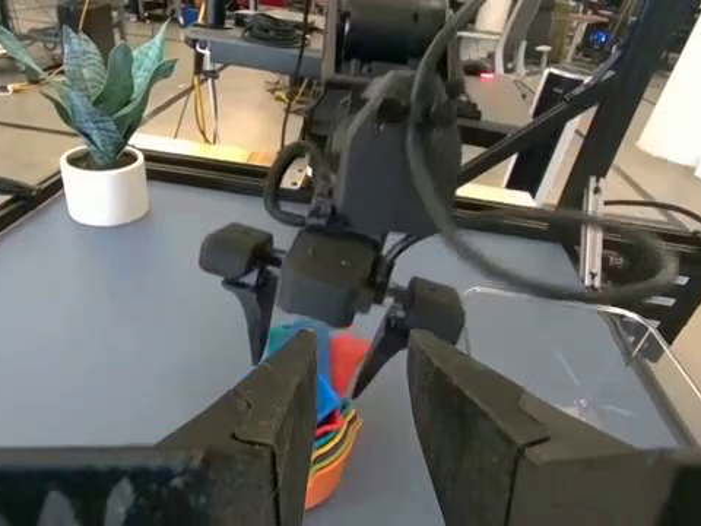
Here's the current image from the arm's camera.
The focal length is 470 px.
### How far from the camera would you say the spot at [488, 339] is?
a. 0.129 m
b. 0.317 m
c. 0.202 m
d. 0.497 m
d

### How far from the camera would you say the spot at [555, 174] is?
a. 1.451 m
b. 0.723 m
b

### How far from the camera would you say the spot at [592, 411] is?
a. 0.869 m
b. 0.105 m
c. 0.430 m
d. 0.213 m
c

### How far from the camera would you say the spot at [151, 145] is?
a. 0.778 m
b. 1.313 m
a

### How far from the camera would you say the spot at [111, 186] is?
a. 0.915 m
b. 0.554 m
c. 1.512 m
b

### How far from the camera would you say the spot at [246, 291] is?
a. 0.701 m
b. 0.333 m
b

